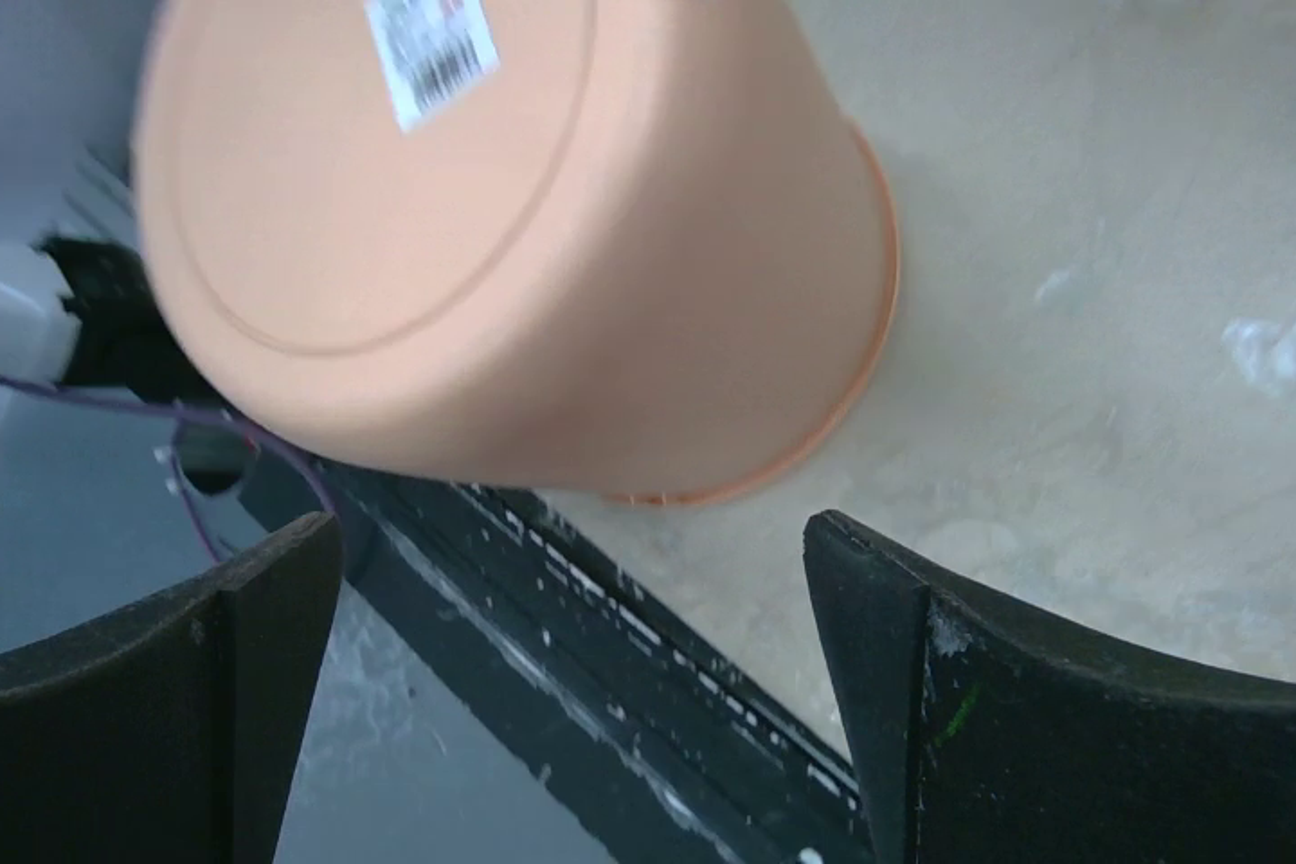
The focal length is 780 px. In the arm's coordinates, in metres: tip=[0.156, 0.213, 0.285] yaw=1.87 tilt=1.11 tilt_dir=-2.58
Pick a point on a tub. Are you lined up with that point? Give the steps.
Tub: at (522, 234)
Going straight down, the gripper lands at: (830, 545)
Error right in the image ≈ -0.020 m
Error up in the image ≈ 0.068 m
Image right, in the arm's axes = (cos(yaw), sin(yaw)) = (cos(1.87), sin(1.87)) = (-0.295, 0.956)
Image up, in the arm's axes = (-sin(yaw), cos(yaw)) = (-0.956, -0.295)
Move = error right × image right + error up × image up = -0.020 × (-0.295, 0.956) + 0.068 × (-0.956, -0.295) = (-0.059, -0.039) m
Target = tip + move = (0.156, 0.213) + (-0.059, -0.039) = (0.097, 0.174) m
Distance to move = √((-0.059)² + (-0.039)²) = 0.071 m
Lined up (within 0.02 m)? 0.071 ≥ 0.02, so no
